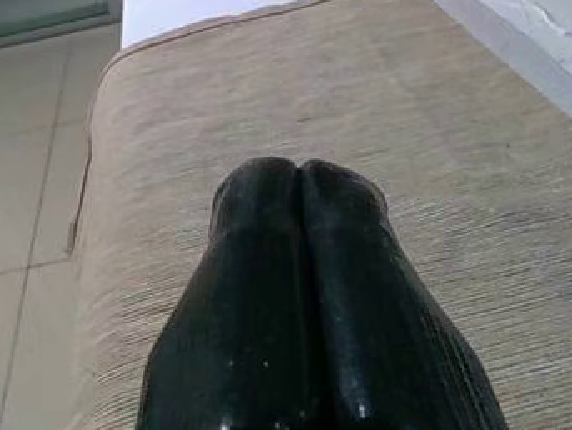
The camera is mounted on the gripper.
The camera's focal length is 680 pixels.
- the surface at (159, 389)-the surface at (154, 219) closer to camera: surface at (159, 389)
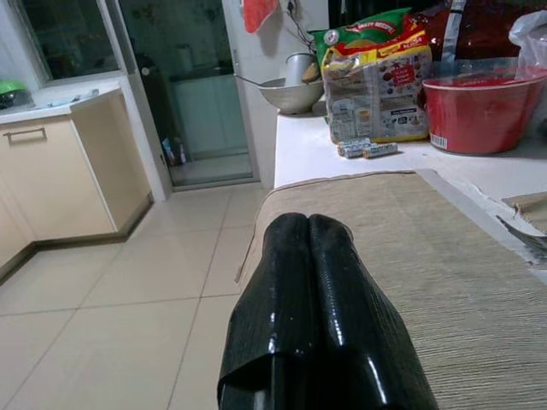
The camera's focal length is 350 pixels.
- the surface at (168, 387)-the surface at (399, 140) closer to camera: surface at (399, 140)
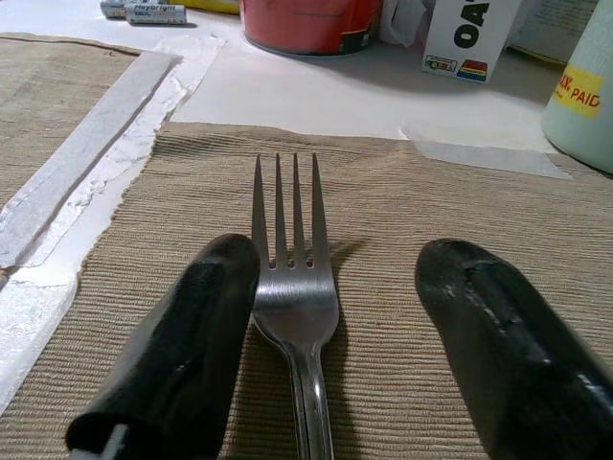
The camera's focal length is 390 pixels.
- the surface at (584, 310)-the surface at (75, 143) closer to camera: surface at (584, 310)
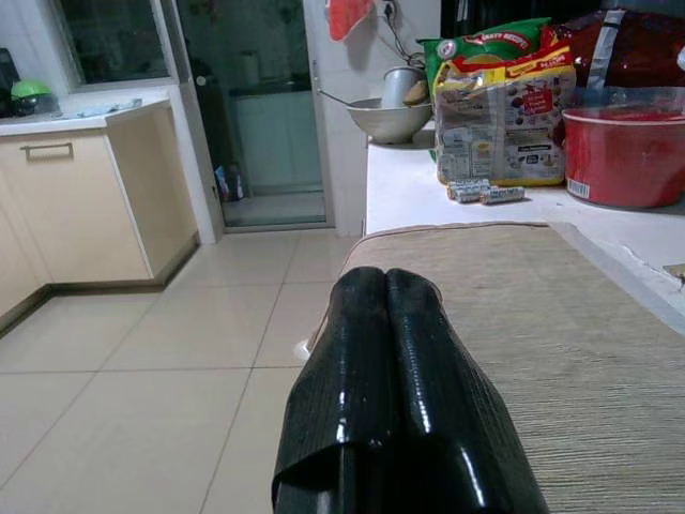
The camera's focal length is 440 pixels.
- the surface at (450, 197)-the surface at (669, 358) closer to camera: surface at (669, 358)
